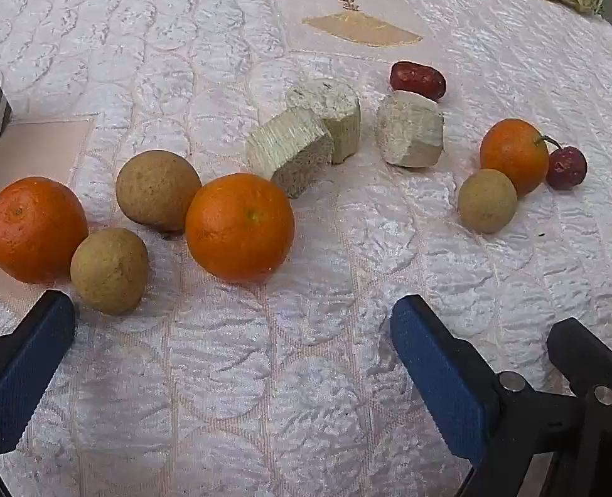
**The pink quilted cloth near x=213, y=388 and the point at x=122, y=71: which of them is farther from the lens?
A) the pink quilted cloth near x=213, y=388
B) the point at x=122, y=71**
B

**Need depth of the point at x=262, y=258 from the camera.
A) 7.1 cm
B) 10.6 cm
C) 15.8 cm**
B

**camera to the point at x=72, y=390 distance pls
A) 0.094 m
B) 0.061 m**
A

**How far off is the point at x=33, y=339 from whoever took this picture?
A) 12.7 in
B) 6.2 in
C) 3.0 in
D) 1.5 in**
C

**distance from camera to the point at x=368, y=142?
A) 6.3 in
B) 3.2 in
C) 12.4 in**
A

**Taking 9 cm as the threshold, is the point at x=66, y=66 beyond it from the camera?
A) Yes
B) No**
A

